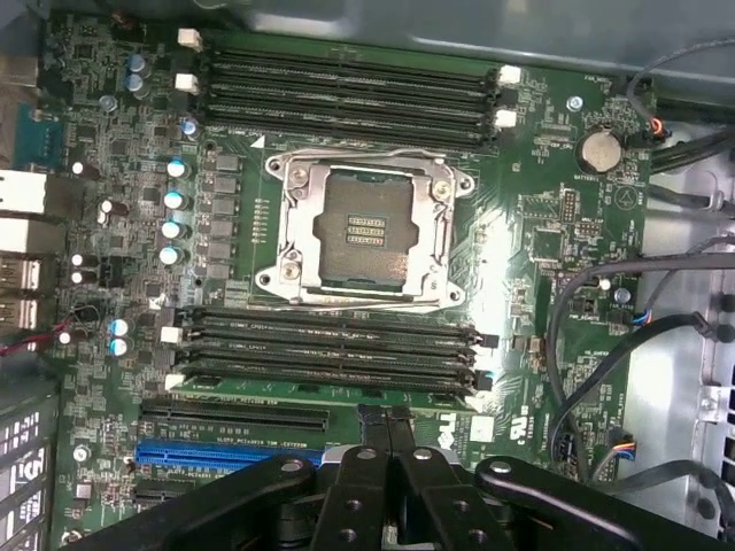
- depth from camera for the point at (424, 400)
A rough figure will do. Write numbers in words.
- twenty-two centimetres
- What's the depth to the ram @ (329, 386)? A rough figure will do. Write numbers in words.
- twenty-two centimetres
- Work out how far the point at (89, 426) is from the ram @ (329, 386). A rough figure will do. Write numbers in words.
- twelve centimetres
